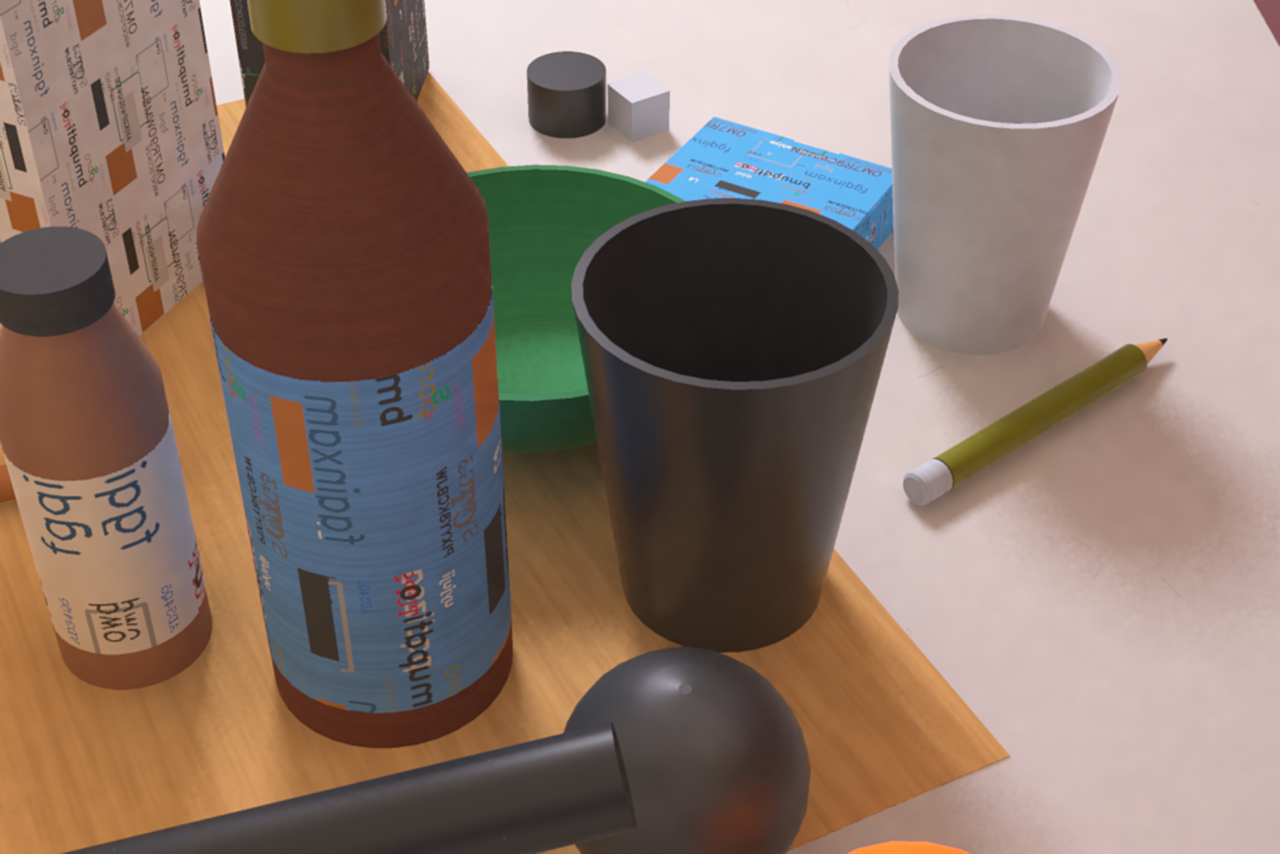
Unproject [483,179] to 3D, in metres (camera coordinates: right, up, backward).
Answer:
(-0.056, 0.088, -0.662)

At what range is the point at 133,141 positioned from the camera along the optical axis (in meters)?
0.632

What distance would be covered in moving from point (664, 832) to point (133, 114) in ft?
1.067

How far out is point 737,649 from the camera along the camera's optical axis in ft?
1.802

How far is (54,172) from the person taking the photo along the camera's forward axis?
0.599m

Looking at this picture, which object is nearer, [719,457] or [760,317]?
[719,457]

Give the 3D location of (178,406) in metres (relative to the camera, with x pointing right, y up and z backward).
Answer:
(-0.158, 0.007, -0.637)

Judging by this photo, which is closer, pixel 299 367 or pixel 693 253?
pixel 299 367

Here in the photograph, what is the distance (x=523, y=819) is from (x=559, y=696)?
0.179 m

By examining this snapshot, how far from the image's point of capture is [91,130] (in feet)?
2.001

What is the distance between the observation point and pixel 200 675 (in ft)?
1.780

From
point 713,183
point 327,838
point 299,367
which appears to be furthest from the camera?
point 713,183

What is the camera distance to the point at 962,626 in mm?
559

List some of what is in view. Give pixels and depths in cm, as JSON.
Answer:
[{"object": "cube", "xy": [638, 106], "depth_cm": 76.2}, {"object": "ball", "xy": [701, 755], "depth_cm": 44.3}]

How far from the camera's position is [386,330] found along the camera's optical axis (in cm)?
43.1

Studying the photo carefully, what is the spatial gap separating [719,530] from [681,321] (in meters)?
0.074

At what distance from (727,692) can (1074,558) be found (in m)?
0.173

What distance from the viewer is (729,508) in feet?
1.649
